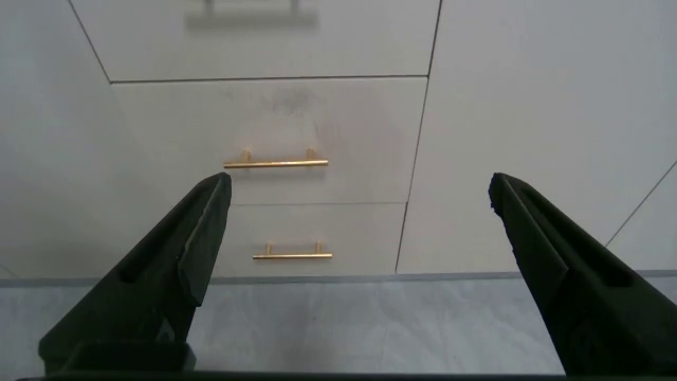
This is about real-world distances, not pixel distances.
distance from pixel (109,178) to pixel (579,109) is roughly 0.663 m
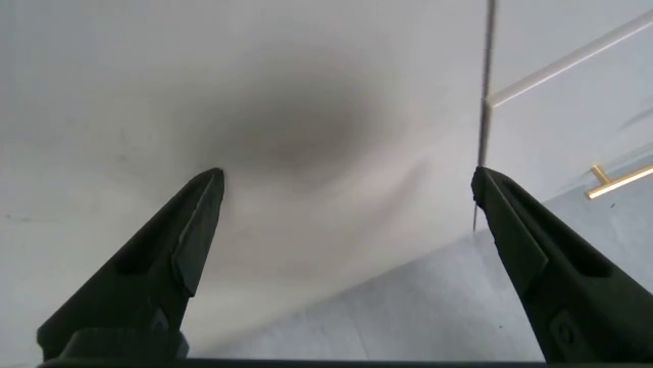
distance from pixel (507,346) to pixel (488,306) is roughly 0.062 m
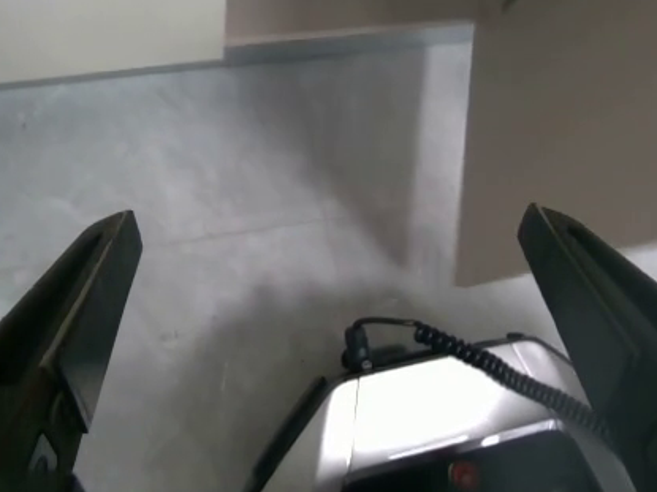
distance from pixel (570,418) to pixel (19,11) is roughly 0.648 m
